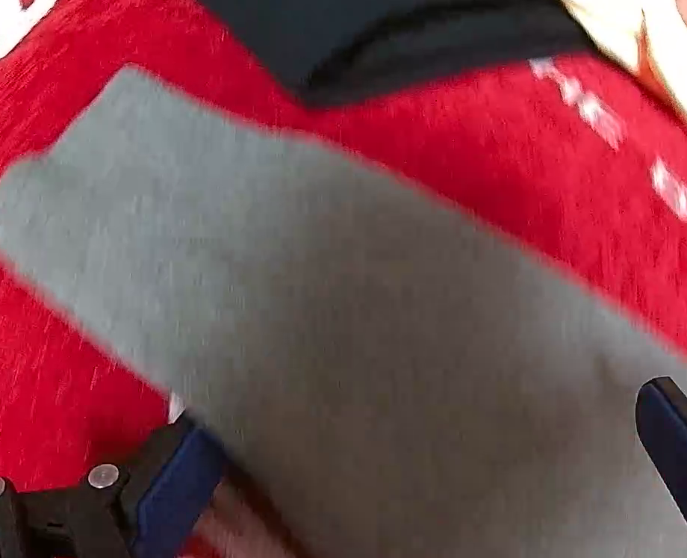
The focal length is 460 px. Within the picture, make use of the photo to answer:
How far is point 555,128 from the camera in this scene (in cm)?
17.8

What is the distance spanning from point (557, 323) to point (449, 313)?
3.8 centimetres

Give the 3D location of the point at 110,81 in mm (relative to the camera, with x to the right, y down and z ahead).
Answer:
(-86, -65, 137)

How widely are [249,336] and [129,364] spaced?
0.107 feet

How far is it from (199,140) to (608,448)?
0.16 m

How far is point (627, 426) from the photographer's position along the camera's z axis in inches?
4.90

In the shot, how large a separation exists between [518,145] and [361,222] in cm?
8.2

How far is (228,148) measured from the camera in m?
0.13

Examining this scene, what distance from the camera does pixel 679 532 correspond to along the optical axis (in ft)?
0.37

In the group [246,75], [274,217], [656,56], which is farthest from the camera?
[656,56]

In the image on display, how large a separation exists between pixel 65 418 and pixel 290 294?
7.0 centimetres

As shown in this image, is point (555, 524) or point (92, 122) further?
point (92, 122)

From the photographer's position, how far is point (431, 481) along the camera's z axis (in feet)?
0.35

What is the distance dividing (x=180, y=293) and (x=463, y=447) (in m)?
0.08

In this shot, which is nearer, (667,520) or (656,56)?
(667,520)

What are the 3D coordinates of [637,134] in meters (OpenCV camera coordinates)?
(0.152, -0.076, 0.196)

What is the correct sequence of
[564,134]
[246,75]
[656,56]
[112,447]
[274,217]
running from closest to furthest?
[112,447]
[274,217]
[246,75]
[564,134]
[656,56]

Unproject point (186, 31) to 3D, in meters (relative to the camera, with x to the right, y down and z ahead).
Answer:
(-0.065, -0.091, 0.151)

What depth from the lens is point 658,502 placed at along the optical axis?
11.6 centimetres

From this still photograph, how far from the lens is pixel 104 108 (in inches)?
5.20

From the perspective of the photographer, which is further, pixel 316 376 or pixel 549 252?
pixel 549 252

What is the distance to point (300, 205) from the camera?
0.13 metres

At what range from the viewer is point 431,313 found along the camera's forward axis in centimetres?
12.5
